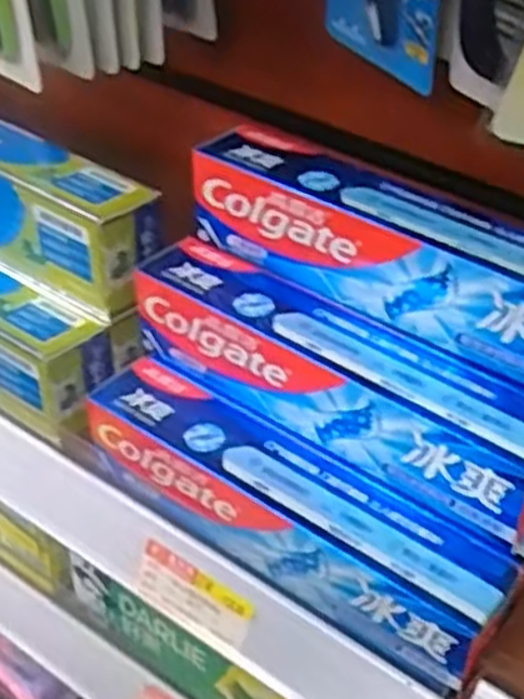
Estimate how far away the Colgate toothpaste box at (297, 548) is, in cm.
38.7
